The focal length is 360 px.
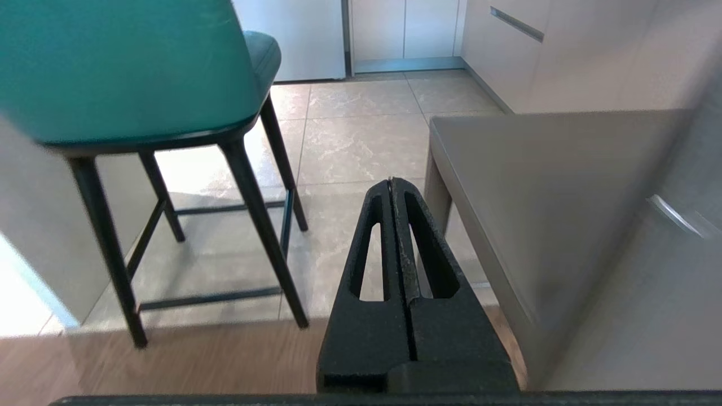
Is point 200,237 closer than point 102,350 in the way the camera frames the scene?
No

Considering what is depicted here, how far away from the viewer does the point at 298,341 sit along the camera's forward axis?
0.864 m

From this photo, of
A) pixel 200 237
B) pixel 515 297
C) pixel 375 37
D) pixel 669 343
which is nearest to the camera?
pixel 669 343

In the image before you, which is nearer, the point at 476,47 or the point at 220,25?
the point at 220,25

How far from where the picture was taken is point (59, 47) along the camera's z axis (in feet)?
1.423

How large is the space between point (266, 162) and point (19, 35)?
3.617 feet

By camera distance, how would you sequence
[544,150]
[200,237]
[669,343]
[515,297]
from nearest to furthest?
1. [669,343]
2. [515,297]
3. [544,150]
4. [200,237]

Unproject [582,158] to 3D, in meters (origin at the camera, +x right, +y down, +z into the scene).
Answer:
(0.260, -0.055, 0.424)

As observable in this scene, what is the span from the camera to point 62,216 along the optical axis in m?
0.861

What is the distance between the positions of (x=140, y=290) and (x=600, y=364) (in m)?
1.104

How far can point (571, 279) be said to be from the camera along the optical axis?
0.917 ft

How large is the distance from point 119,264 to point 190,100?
1.396 ft

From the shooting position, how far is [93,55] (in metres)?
0.447

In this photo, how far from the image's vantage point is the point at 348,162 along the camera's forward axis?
150.0 cm

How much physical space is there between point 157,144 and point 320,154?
1.018 metres

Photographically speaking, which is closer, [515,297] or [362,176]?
[515,297]

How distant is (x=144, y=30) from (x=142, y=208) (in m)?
0.924

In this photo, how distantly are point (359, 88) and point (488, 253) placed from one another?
1.951 meters

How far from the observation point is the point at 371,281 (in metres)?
1.006

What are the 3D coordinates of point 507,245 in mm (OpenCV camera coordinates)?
(126, 36, 315)

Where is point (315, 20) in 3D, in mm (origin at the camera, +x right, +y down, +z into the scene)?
(-265, -1029, 2011)

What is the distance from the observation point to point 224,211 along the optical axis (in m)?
1.067

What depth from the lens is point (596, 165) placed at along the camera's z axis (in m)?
0.411
